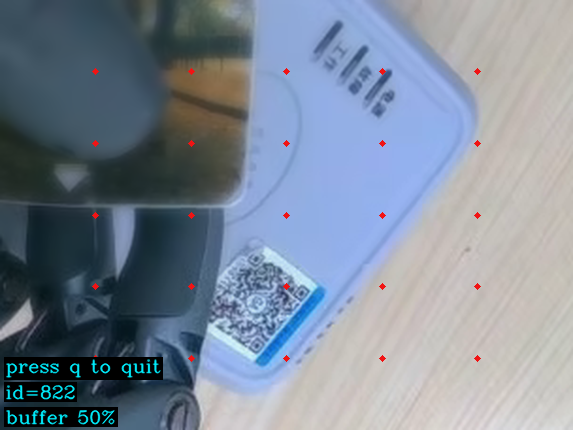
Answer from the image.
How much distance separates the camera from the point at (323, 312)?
15.2 centimetres
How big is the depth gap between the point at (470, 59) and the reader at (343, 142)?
3.8 centimetres
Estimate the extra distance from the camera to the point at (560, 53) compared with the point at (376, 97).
4.8 centimetres
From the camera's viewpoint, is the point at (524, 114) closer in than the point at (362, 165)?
No
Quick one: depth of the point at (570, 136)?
19.9 centimetres
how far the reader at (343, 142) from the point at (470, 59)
5.1 centimetres
